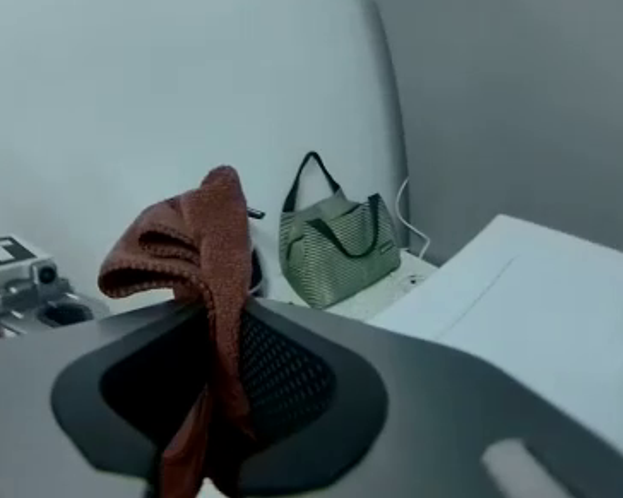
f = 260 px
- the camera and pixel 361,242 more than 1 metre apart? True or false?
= False
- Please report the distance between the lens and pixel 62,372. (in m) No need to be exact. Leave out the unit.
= 0.05
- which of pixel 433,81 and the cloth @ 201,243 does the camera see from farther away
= pixel 433,81
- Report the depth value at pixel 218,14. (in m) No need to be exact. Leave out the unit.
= 0.34
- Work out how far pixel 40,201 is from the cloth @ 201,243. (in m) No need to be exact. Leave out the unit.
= 0.51
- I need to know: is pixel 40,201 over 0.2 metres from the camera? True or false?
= True
